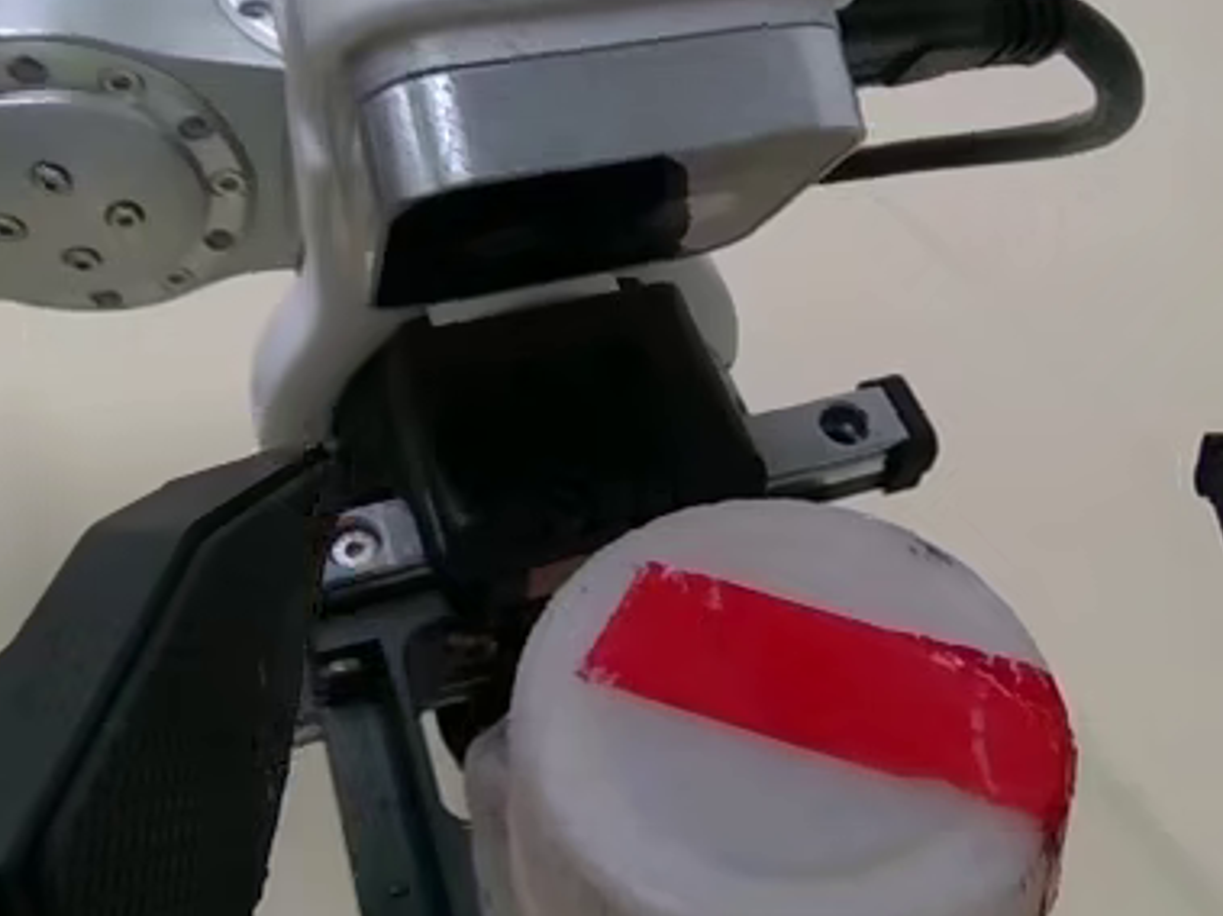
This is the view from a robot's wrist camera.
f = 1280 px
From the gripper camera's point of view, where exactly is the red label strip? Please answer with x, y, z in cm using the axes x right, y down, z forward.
(1.8, 2.3, 8.6)
